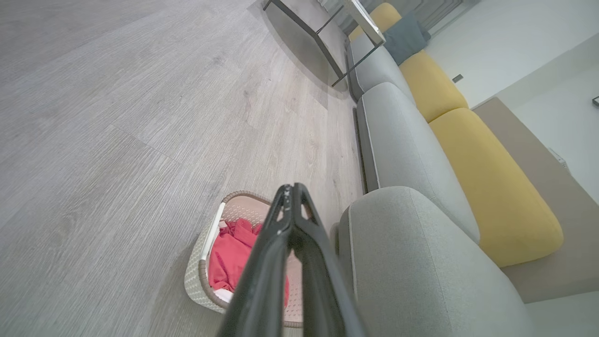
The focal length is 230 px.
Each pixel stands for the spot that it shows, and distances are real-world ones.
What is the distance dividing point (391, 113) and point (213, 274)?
1.345m

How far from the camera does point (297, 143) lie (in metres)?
1.028

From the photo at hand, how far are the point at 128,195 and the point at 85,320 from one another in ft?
0.752

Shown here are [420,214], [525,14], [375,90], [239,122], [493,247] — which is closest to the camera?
[420,214]

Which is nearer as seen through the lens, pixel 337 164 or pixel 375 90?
pixel 337 164

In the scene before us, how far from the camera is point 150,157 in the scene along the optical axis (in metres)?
0.551

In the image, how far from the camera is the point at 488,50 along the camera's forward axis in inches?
92.54

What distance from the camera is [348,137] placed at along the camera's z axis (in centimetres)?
146.7

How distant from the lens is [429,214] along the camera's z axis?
664 mm

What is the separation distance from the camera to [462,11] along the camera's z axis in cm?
313.9

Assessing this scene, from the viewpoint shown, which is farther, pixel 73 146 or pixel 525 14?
pixel 525 14

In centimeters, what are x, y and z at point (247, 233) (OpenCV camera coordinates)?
(-12.0, 17.5, 54.2)

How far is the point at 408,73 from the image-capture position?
2.594m

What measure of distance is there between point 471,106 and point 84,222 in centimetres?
273.4

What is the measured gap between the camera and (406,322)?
50.3 cm

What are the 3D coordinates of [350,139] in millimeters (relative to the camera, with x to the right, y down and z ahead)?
(350, -137, 1493)

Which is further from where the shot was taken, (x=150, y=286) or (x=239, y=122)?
(x=239, y=122)

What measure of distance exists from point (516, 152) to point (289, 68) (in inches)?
69.43

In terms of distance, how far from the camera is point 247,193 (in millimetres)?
507

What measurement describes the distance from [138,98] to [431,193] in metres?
1.091

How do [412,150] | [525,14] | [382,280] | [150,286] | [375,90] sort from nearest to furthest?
[150,286] → [382,280] → [412,150] → [375,90] → [525,14]

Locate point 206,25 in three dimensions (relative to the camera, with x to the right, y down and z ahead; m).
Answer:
(-0.405, -0.599, 1.004)

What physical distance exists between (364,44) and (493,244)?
2.079 m
